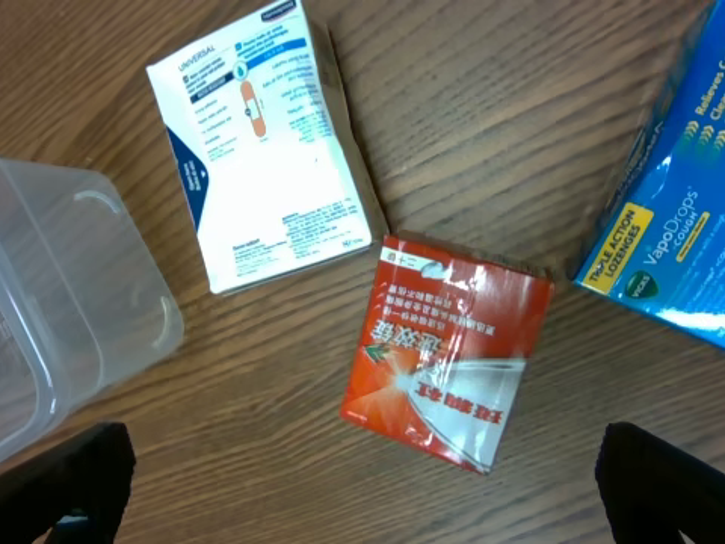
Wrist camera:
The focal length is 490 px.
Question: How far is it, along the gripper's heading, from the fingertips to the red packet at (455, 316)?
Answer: 104 millimetres.

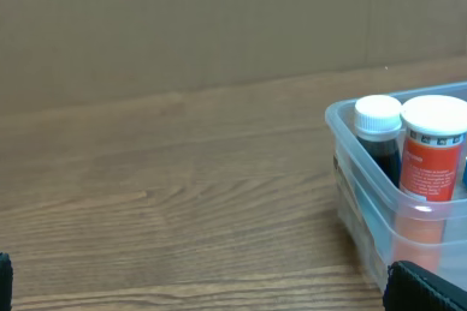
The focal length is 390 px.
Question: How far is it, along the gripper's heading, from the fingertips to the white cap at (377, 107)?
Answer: 172 millimetres.

